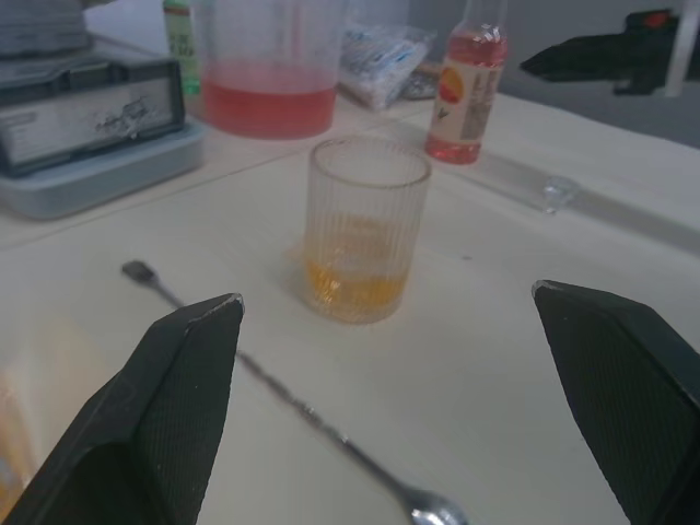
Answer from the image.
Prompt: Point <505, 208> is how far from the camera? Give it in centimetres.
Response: About 40.4cm from the camera.

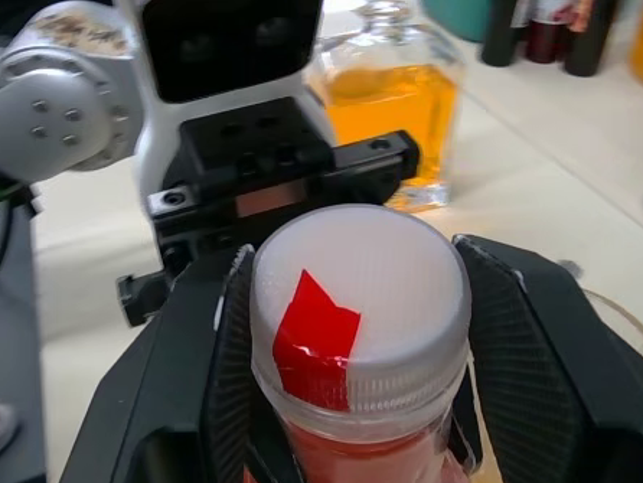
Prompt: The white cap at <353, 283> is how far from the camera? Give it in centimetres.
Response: About 9.1cm from the camera.

